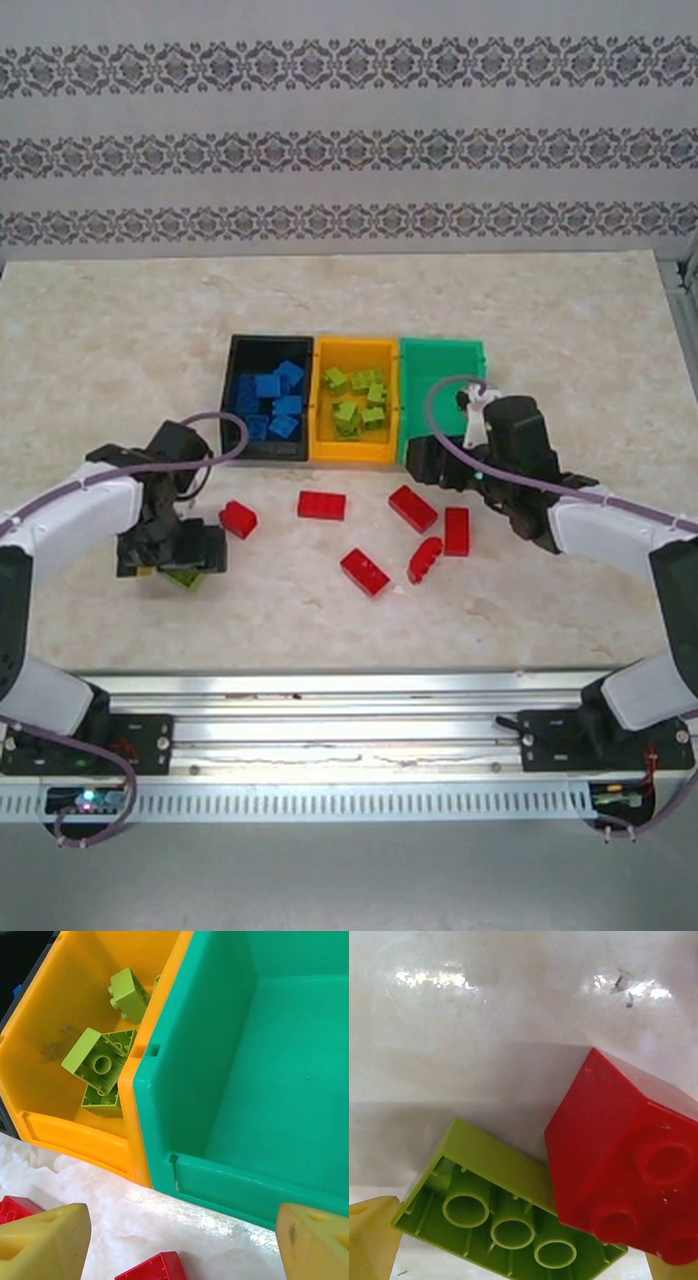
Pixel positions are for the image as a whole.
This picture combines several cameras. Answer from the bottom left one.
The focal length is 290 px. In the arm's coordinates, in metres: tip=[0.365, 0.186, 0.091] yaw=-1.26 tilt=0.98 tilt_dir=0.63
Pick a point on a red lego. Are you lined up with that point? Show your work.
Red lego: at (156, 1268)
Spot straight below the gripper: (243, 1231)
Error right in the image ~ -0.042 m
Error up in the image ~ -0.018 m
Image right, in the arm's axes = (cos(yaw), sin(yaw)) = (cos(-1.26), sin(-1.26)) = (0.306, -0.952)
Image up, in the arm's axes = (-sin(yaw), cos(yaw)) = (0.952, 0.306)
Move = error right * image right + error up * image up = -0.042 * (0.306, -0.952) + (-0.018) * (0.952, 0.306) = (-0.030, 0.034) m
New position = tip + move = (0.365, 0.186) + (-0.030, 0.034) = (0.335, 0.220) m
Distance to move = sqrt((-0.030)**2 + 0.034**2) = 0.045 m
Lined up (within 0.02 m)? 0.045 >= 0.02, so no
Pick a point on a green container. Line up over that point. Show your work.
Green container: at (313, 1077)
Spot straight below the gripper: (243, 1231)
Error right in the image ~ 0.053 m
Error up in the image ~ 0.083 m
Image right, in the arm's axes = (cos(yaw), sin(yaw)) = (cos(-1.26), sin(-1.26)) = (0.306, -0.952)
Image up, in the arm's axes = (-sin(yaw), cos(yaw)) = (0.952, 0.306)
Move = error right * image right + error up * image up = 0.053 * (0.306, -0.952) + 0.083 * (0.952, 0.306) = (0.095, -0.025) m
New position = tip + move = (0.365, 0.186) + (0.095, -0.025) = (0.460, 0.161) m
Distance to move = sqrt(0.095**2 + (-0.025)**2) = 0.098 m
Already lined up (within 0.02 m)? 0.098 >= 0.02, so no
